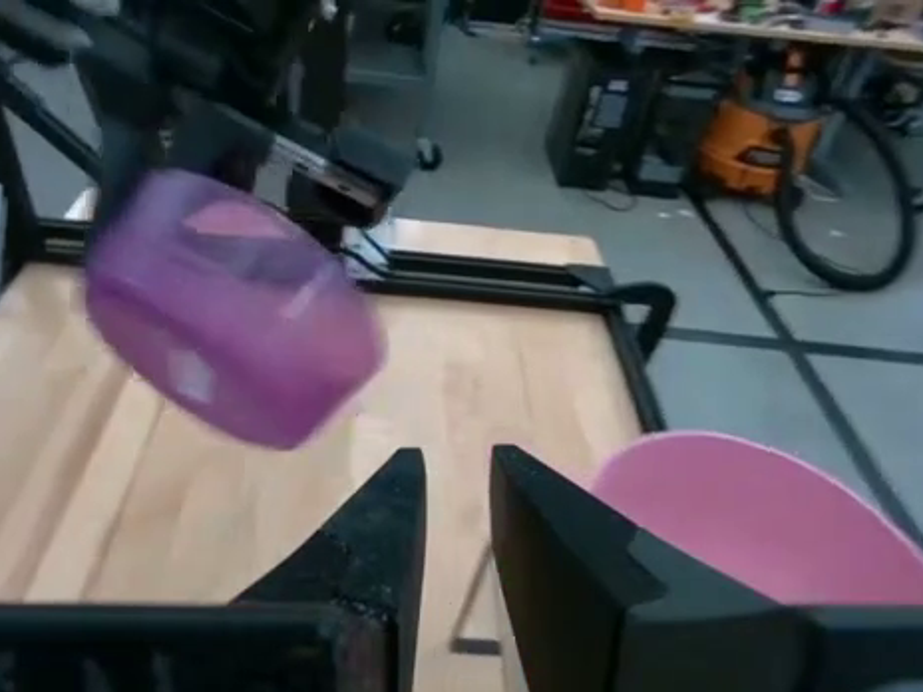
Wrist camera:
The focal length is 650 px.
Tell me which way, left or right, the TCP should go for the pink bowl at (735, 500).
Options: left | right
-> right
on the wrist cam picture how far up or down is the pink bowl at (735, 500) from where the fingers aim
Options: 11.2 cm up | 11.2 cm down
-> 11.2 cm down
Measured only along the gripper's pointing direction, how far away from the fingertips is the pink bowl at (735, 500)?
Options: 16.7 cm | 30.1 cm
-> 16.7 cm
